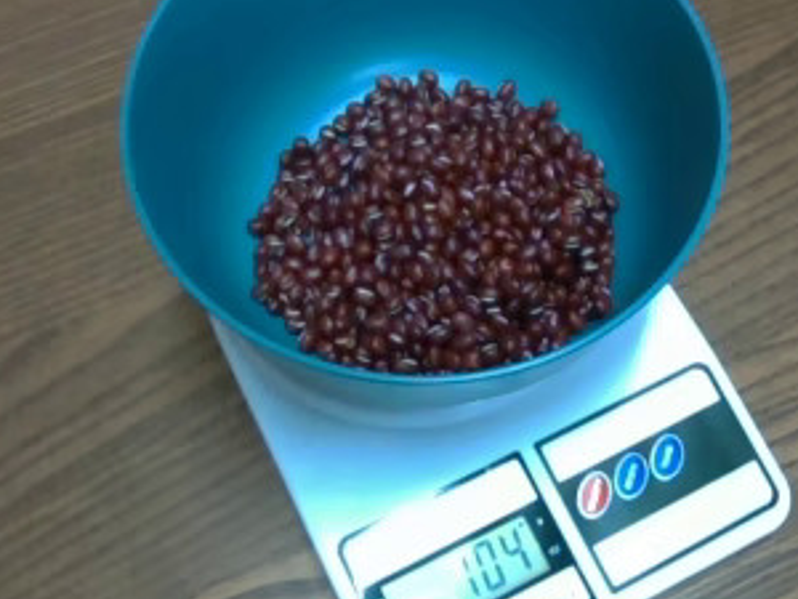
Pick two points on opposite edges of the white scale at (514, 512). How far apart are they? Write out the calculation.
Real span: about 15.1 cm
Edge pixels: (307, 527), (697, 332)
Span in pixels = sqrt((697 - 307)^2 + (527 - 332)^2) = 436 px
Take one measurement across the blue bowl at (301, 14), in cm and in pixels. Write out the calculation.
Real span: about 16.1 cm
Edge pixels: (126, 171), (722, 171)
Span in pixels = 722 - 126 = 596 px
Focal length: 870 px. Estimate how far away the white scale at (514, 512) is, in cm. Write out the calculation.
Depth = focal length * real span / span in pixels = 870 * 15.1 / 436 = 30.1 cm
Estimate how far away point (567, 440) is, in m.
0.294
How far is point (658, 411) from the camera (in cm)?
29.8
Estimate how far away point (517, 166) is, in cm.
29.8
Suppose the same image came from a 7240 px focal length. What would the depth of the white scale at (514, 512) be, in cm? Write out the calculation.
Depth = focal length * real span / span in pixels = 7240 * 15.1 / 436 = 250.7 cm
